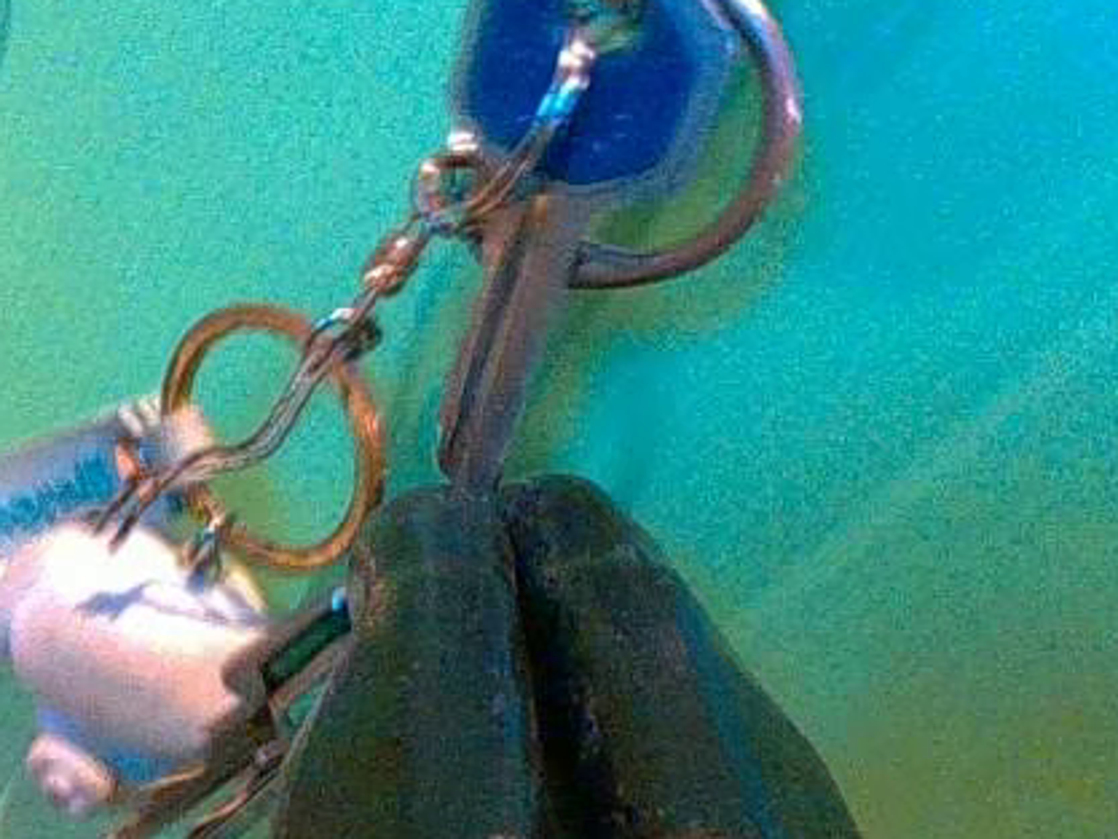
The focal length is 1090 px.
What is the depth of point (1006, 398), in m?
0.083
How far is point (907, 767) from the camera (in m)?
0.092
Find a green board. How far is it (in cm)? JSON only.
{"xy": [945, 438], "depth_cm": 8.6}
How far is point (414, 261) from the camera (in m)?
0.105
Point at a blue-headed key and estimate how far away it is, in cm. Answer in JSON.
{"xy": [607, 38], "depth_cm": 8.7}
